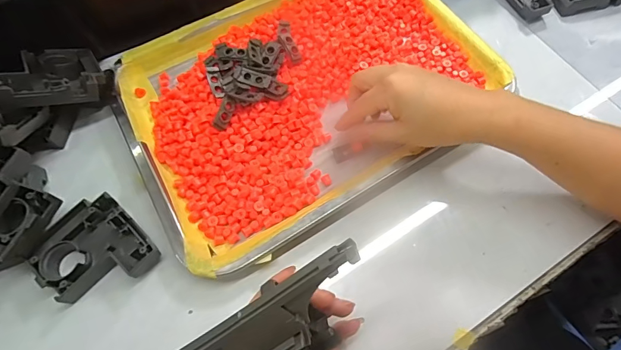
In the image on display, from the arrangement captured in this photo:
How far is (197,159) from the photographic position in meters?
0.369

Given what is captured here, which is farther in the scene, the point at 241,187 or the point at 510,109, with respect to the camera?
the point at 241,187

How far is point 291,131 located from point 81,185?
0.201 metres

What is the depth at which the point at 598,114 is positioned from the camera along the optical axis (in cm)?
36.7

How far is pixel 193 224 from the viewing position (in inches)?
13.81

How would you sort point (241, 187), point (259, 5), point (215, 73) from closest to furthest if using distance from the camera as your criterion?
point (241, 187)
point (215, 73)
point (259, 5)

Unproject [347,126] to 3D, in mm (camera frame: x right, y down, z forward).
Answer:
(34, -45, 354)

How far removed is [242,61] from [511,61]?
0.949ft

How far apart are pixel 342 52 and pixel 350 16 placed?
57mm

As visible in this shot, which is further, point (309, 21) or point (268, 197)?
point (309, 21)

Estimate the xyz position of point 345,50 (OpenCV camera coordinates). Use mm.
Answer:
(38, -129, 400)

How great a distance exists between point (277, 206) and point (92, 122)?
21.9cm

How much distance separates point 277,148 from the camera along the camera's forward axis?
37.3 cm

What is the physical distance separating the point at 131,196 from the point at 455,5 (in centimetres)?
40.9

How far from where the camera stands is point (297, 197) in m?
0.345

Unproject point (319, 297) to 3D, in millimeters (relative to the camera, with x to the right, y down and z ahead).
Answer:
(7, 83, 274)

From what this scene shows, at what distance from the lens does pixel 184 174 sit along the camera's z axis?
0.367 metres

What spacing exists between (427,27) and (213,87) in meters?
0.238

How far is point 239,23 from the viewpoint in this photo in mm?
439

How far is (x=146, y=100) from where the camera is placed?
41.5cm

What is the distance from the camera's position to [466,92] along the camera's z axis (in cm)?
29.0

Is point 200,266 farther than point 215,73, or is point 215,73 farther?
point 215,73

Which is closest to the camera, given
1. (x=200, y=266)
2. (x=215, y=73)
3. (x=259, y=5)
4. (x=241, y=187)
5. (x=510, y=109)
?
(x=510, y=109)
